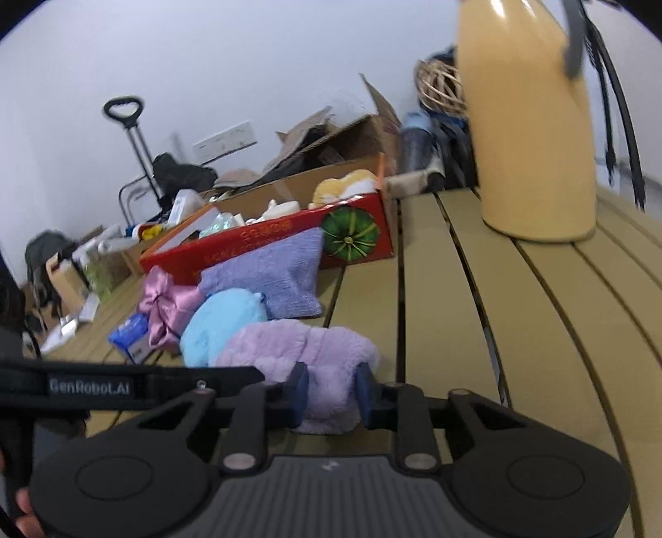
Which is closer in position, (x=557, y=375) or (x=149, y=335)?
(x=557, y=375)

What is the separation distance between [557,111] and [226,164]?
1.09 m

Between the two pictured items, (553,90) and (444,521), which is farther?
(553,90)

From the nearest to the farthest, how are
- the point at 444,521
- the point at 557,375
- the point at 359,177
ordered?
the point at 444,521 → the point at 557,375 → the point at 359,177

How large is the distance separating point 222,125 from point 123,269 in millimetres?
657

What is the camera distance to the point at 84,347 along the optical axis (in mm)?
362

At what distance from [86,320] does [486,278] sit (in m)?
0.65

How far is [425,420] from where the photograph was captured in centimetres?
7.4

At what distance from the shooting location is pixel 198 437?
2.73 inches

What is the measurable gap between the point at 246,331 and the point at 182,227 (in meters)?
0.35

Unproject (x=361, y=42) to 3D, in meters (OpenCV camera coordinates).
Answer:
(0.093, -0.797, 0.710)

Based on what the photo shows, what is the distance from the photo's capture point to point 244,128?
3.079 feet

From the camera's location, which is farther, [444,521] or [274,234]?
[274,234]

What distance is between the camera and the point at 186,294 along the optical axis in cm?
26.7

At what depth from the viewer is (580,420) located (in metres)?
0.11

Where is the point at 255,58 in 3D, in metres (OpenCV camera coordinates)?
(-0.257, -0.806, 0.780)

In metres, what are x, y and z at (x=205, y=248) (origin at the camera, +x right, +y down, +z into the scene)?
(-0.142, -0.057, 0.325)

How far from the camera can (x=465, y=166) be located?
40.7 centimetres

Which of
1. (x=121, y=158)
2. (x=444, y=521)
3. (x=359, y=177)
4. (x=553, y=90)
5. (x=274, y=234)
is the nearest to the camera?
(x=444, y=521)

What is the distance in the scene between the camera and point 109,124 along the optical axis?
3.062ft

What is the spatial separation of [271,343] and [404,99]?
94.1 centimetres

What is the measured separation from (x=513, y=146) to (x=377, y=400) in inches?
9.92

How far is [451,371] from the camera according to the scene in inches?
6.58
